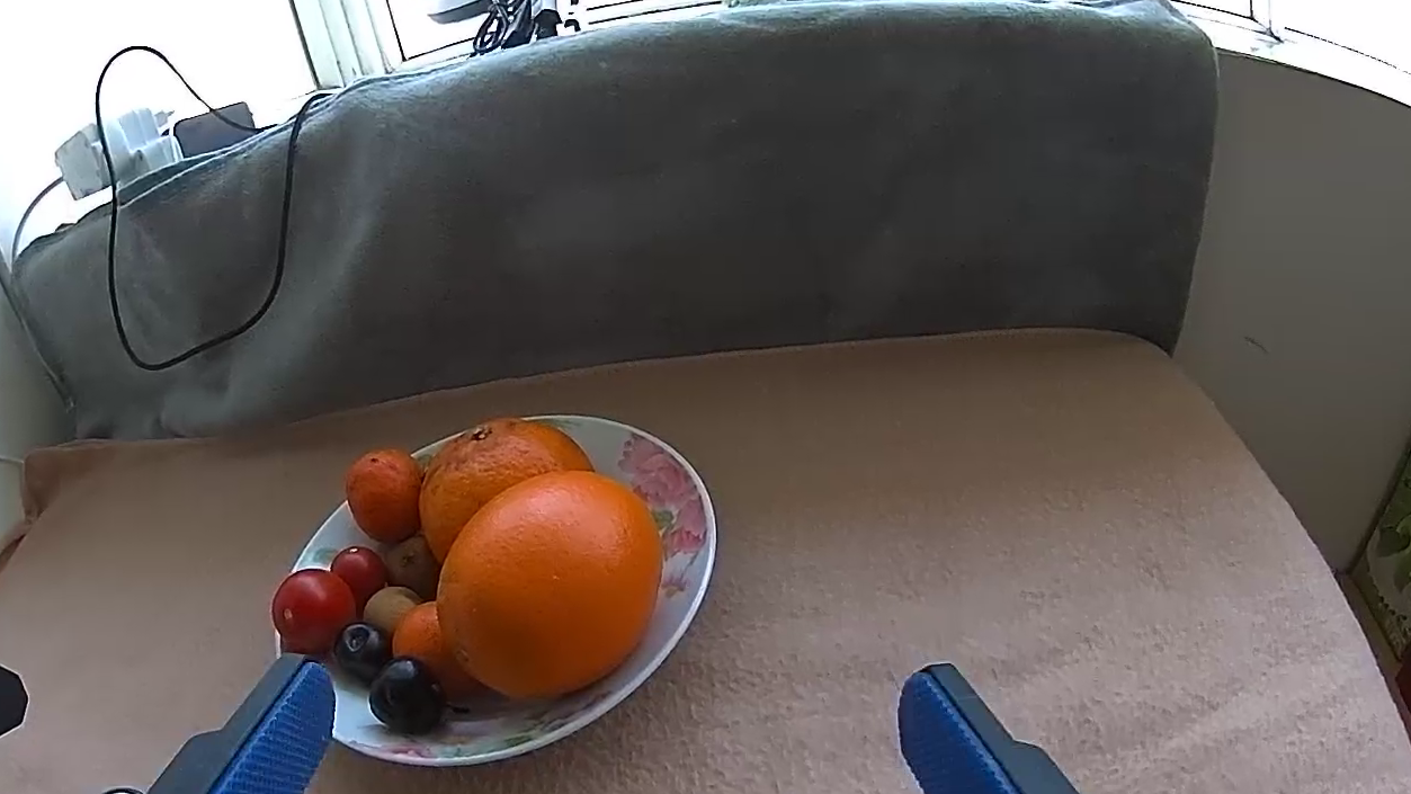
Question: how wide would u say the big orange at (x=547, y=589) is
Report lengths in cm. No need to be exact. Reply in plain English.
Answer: 6 centimeters wide.

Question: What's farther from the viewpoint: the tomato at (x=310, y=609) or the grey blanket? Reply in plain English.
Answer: Probably the grey blanket.

